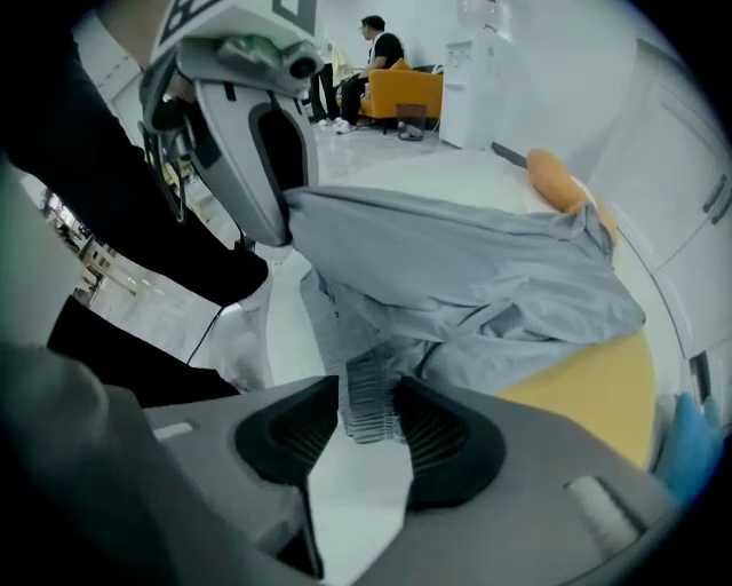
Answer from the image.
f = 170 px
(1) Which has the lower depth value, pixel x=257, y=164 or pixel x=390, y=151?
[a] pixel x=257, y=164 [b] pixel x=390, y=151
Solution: a
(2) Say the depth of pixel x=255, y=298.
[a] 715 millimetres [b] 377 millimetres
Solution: b
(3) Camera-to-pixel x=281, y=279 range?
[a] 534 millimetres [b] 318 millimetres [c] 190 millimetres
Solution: c
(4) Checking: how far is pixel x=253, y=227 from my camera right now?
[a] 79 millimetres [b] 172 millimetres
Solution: a
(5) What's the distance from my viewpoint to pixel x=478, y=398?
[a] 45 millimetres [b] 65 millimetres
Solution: b
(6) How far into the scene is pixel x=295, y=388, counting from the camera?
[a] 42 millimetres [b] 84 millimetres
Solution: b
